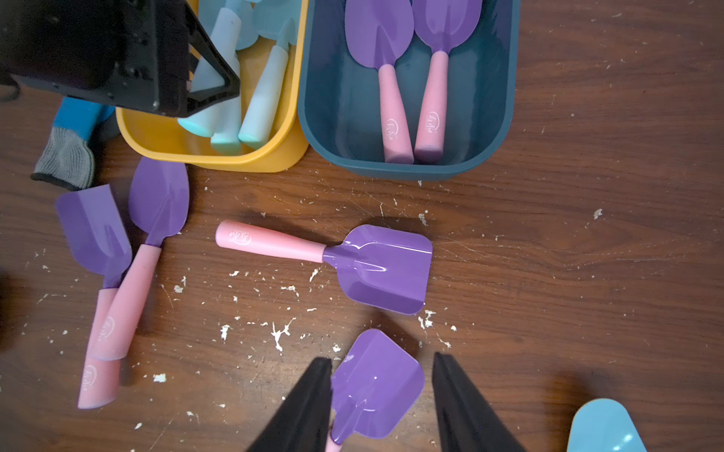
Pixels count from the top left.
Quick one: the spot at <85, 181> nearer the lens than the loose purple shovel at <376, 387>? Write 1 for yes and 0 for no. 0
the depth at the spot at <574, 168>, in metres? 0.248 m
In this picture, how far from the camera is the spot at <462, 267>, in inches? 9.8 in
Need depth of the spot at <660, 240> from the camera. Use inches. 9.2 in
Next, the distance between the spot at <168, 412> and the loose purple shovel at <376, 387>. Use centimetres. 21.6 cm
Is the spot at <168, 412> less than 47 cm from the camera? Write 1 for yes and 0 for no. 1
